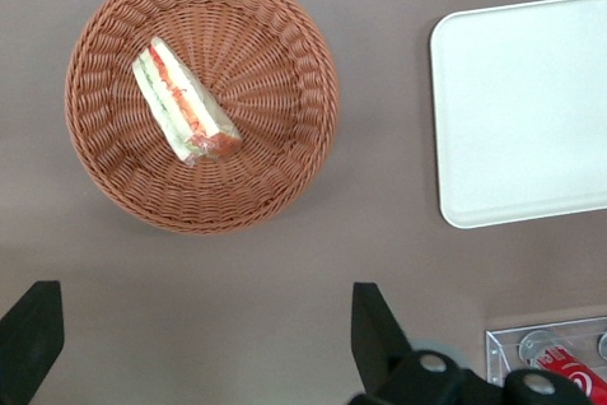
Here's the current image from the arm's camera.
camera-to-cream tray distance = 23 inches
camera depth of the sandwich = 19 inches
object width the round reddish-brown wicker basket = 11 inches
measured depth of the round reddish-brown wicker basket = 22 inches
